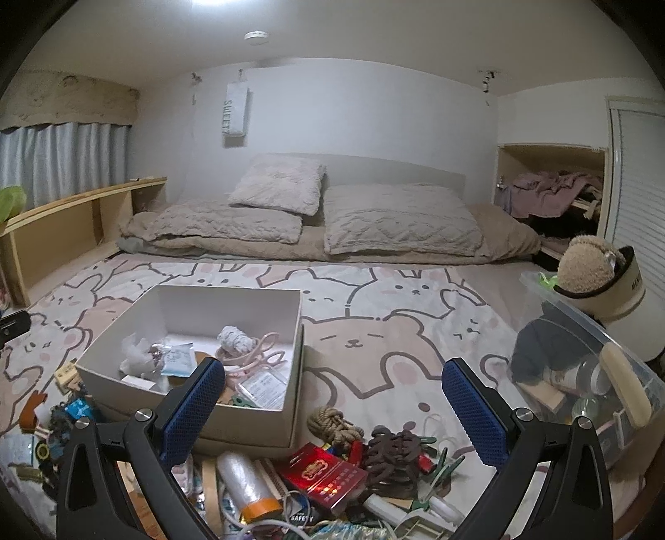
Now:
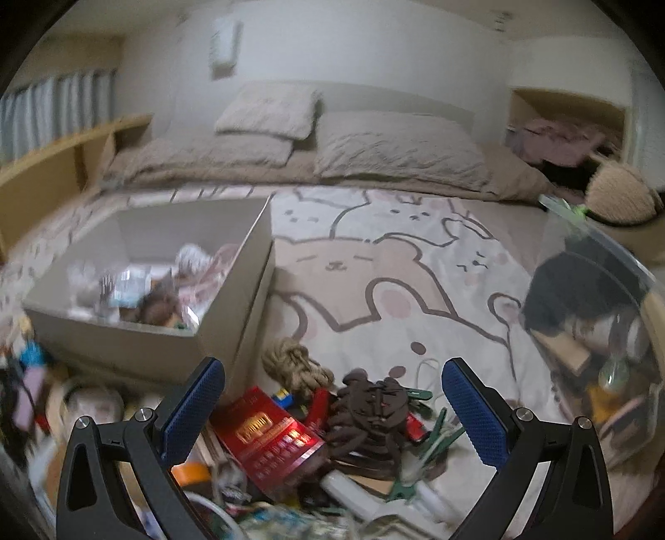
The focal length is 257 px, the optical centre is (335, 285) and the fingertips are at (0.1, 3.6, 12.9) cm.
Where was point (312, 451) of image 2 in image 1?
[359, 480]
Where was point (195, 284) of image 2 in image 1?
[243, 362]
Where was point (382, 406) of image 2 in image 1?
[402, 448]
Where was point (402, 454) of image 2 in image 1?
[417, 481]
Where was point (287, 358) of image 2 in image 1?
[330, 421]
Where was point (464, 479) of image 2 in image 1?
[463, 496]
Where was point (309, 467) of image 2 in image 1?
[354, 494]
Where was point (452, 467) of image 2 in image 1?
[454, 488]
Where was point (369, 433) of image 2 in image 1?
[395, 467]
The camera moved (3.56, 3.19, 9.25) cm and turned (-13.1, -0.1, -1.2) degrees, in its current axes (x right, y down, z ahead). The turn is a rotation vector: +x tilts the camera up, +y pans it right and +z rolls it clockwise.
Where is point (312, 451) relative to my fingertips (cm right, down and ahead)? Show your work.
Match in image 1: (359, 480)
Lens distortion: too large to triangulate
Depth by eye ≈ 14.0 cm
Right of the camera ≈ -1.5 cm
Down from the camera ≈ 10.7 cm
From the fingertips = (right, down, depth) − fingertips = (-1.5, 10.7, 14.0) − (0.1, 3.6, 12.9) = (-1.6, 7.1, 1.1) cm
Would the fingertips close on that exact spot? no
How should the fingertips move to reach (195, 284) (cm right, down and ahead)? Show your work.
Match in image 1: (243, 362)
Lens distortion: too large to triangulate
Depth by eye ≈ 30.8 cm
Right of the camera ≈ -18.6 cm
Down from the camera ≈ -0.1 cm
From the fingertips = (right, down, depth) − fingertips = (-18.6, -0.1, 30.8) − (0.1, 3.6, 12.9) = (-18.7, -3.7, 17.9) cm
Would the fingertips close on that exact spot? no
